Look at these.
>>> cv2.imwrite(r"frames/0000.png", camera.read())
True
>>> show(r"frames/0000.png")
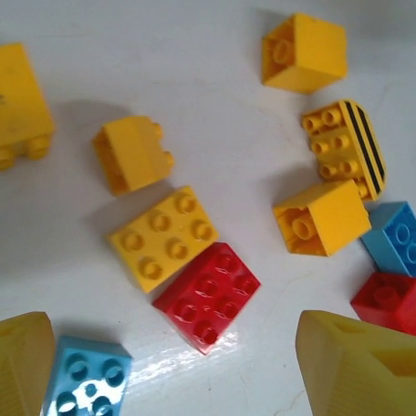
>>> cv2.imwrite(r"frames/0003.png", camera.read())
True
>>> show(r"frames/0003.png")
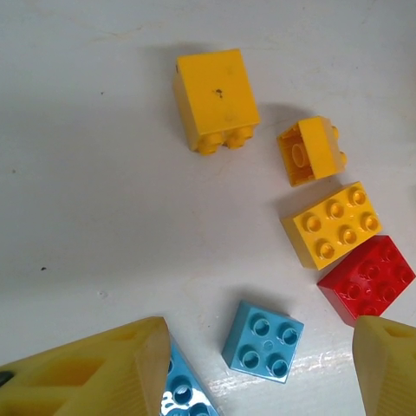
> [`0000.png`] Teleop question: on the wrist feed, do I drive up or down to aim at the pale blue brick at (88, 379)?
Down.
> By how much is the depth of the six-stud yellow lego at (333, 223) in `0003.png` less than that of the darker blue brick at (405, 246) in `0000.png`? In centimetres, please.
4.7 cm.
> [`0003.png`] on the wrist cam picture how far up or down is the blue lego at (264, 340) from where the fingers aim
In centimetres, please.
6.2 cm down.
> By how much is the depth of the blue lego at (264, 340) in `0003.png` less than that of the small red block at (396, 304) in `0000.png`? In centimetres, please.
4.6 cm.
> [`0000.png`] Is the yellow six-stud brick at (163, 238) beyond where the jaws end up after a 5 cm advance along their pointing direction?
Yes.
